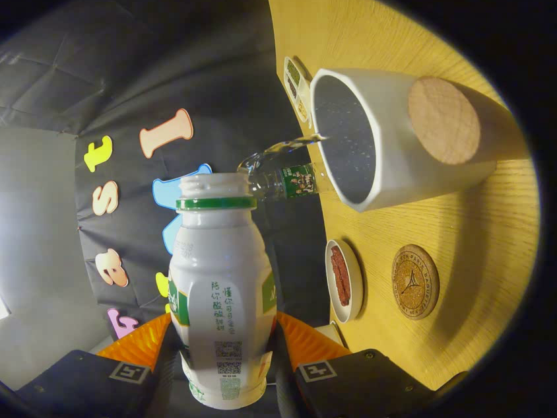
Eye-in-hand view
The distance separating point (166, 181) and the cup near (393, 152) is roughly 89.4 centimeters.
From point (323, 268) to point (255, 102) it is 75.2 centimeters.
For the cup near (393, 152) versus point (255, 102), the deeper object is point (255, 102).
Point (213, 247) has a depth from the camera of 8.6 centimeters.
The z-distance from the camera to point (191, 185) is 8.9 centimeters.
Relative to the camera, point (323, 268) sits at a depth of 74.5 centimeters.
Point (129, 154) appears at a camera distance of 80.8 centimeters.
